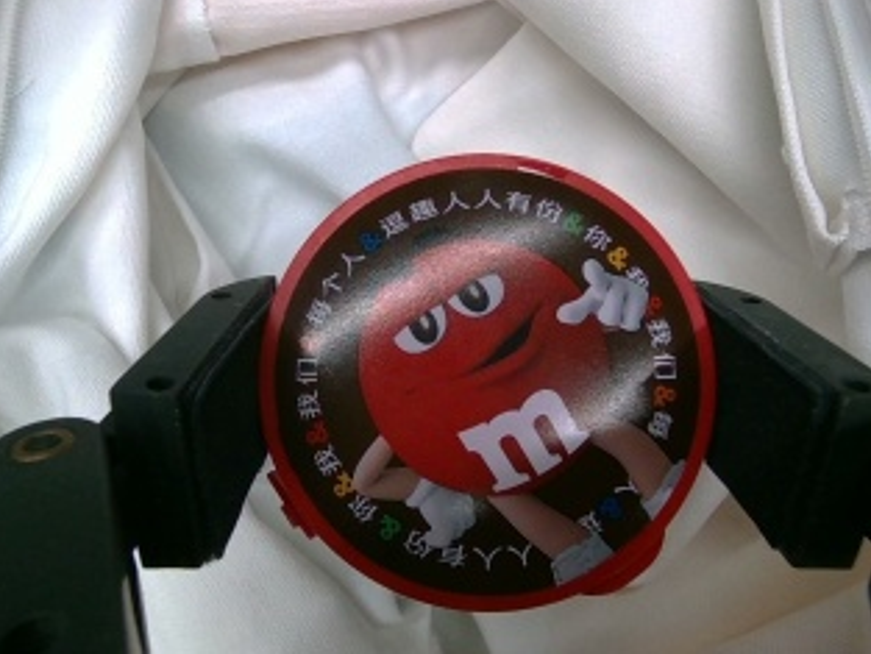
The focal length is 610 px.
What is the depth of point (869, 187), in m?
0.12
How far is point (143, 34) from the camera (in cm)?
16.1
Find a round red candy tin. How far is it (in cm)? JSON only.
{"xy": [485, 363], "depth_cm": 7.9}
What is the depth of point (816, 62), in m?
0.13
